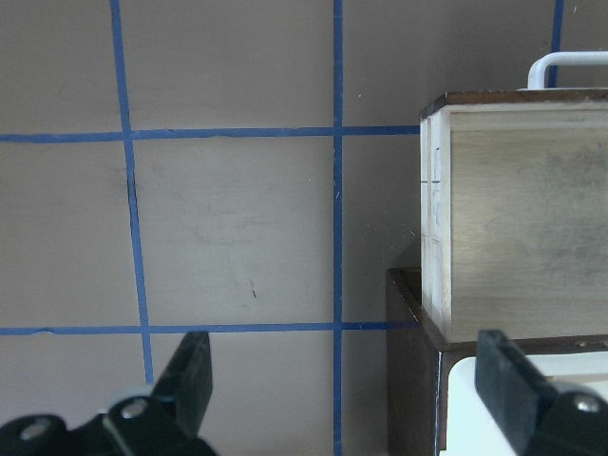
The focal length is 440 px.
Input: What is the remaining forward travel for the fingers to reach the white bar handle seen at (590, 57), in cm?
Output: 23.4
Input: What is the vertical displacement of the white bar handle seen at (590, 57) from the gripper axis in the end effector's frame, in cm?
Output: up by 13.1
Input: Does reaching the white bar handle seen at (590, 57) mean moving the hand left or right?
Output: right
